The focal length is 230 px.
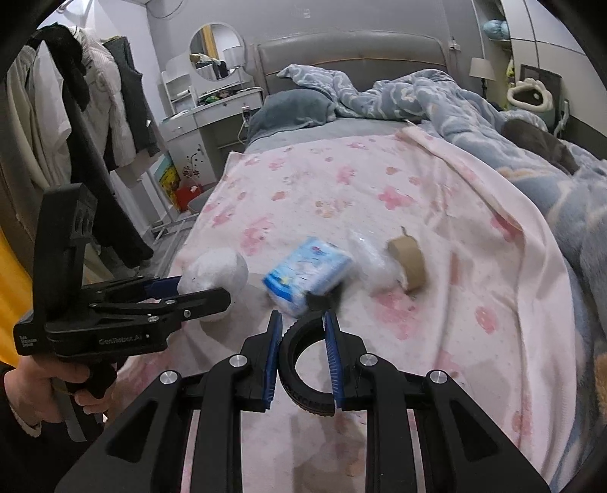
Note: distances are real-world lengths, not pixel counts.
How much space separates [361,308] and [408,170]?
300 mm

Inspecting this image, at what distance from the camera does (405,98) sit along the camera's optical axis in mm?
607

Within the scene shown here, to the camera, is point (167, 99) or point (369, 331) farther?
point (167, 99)

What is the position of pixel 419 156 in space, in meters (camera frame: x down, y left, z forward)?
(-0.180, -0.210, 0.358)

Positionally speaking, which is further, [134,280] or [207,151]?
[207,151]

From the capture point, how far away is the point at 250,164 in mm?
555

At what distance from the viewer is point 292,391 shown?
79mm

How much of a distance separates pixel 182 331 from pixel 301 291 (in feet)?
0.409

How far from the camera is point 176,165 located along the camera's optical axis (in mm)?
1479

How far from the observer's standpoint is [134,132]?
757mm

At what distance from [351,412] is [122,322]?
0.146 meters

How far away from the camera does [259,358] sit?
8.0 centimetres

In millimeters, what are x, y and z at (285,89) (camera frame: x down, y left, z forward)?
(-1060, 112, 1211)

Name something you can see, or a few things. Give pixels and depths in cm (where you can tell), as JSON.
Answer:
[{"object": "black rubber ring", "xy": [303, 379]}, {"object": "rumpled blue quilt", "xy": [474, 113], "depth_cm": 37.6}]

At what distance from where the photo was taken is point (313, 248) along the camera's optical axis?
21.7 centimetres

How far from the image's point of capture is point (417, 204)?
0.890 ft

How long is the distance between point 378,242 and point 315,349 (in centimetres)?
13.4

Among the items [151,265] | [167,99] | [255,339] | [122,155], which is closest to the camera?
[255,339]
